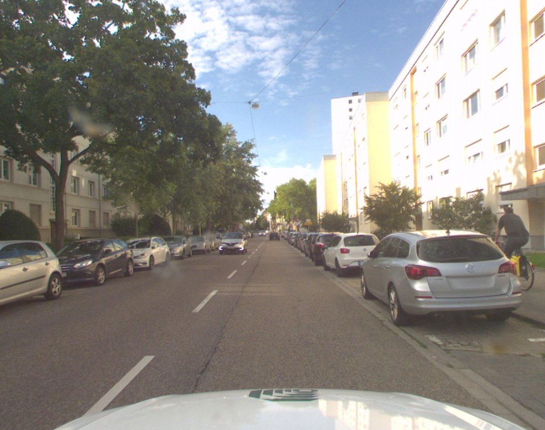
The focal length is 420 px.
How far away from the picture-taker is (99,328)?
22.0ft

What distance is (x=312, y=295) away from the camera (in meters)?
10.0

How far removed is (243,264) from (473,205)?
12.3 m

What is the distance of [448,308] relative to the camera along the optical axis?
5.82 metres

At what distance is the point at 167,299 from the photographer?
9.54m

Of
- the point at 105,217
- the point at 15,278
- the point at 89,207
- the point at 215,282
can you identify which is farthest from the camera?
the point at 105,217

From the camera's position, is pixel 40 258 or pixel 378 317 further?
pixel 40 258

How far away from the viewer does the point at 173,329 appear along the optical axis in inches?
260

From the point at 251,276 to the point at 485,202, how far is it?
15242 mm

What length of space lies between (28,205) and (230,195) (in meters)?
36.3

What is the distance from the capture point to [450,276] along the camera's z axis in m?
5.89

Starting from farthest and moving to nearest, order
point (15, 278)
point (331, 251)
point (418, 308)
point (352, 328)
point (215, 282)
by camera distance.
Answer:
1. point (331, 251)
2. point (215, 282)
3. point (15, 278)
4. point (352, 328)
5. point (418, 308)

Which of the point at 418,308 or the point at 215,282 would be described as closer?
the point at 418,308

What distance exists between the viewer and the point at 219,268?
18.1 meters

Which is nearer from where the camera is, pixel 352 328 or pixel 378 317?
pixel 352 328

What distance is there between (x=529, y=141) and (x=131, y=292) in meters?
17.7

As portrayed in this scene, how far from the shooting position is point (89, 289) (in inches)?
465

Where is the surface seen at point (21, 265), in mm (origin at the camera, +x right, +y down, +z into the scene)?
(-5349, 1062, 9015)

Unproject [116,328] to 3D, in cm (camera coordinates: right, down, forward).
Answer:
(-248, 178, 670)

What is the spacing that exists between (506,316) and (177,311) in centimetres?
571

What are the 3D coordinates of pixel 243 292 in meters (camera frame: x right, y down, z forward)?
(-0.73, 1.95, 10.62)

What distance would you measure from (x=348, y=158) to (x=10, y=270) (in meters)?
57.6

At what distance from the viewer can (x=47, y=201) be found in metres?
34.7
